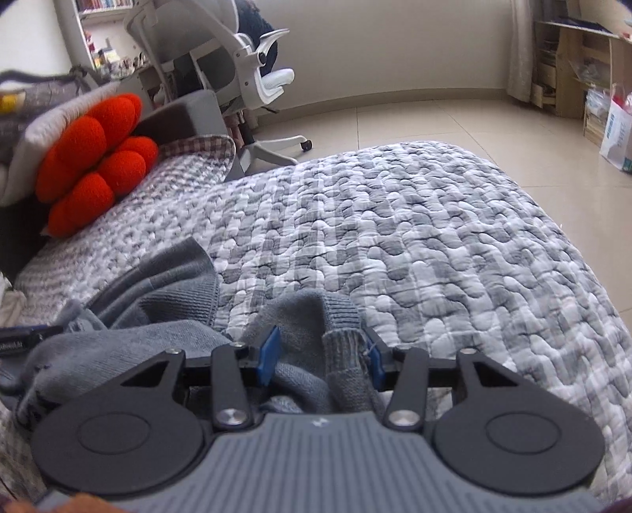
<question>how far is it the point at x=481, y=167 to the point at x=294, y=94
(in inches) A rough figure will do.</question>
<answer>78</answer>
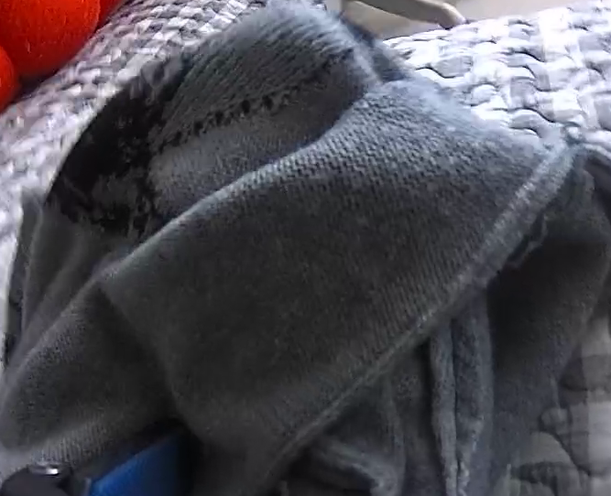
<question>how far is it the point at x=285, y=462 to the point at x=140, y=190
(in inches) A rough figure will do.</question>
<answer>3</answer>
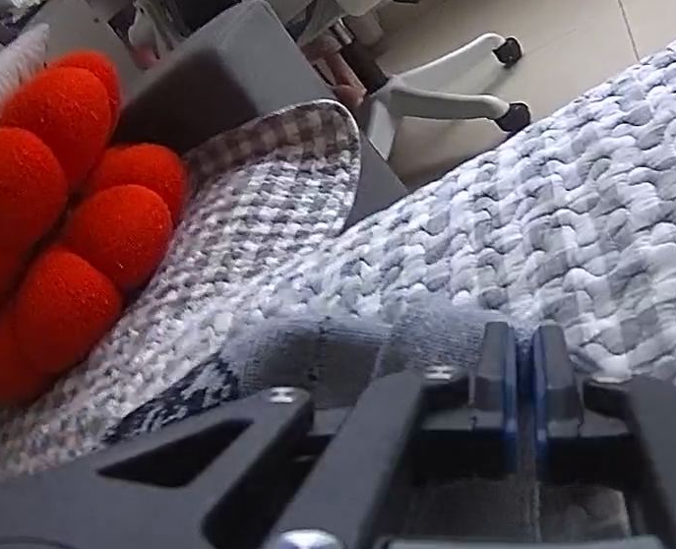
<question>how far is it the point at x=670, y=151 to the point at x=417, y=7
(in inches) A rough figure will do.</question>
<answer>78</answer>
